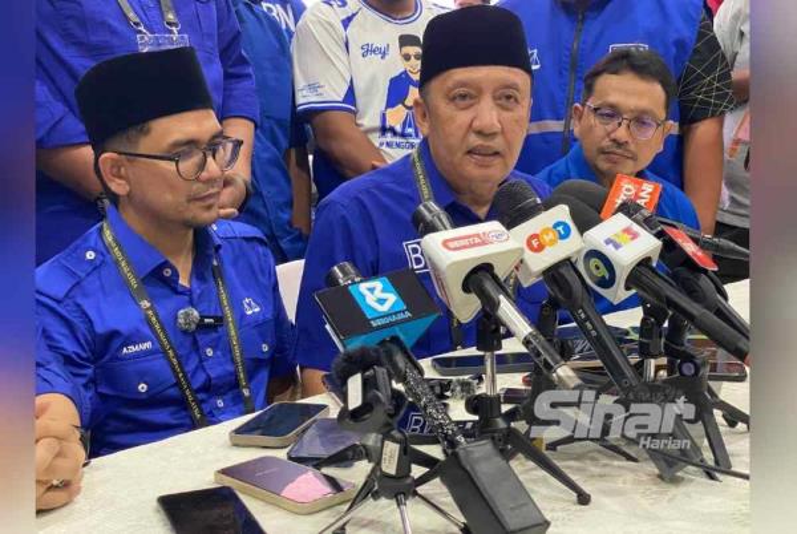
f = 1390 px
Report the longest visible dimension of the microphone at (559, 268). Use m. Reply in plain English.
At full length, the microphone at (559, 268) measures close to 0.25 m.
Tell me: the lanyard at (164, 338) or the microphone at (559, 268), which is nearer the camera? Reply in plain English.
Out of the lanyard at (164, 338) and the microphone at (559, 268), closest to the camera is the microphone.
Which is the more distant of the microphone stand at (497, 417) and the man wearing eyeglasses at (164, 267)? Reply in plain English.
Between the microphone stand at (497, 417) and the man wearing eyeglasses at (164, 267), the object deeper in the scene is the man wearing eyeglasses.
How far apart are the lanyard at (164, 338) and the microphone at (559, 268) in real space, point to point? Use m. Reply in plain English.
The lanyard at (164, 338) and the microphone at (559, 268) are 0.70 m apart.
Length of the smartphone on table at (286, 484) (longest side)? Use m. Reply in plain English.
The length of the smartphone on table at (286, 484) is about 0.15 m.
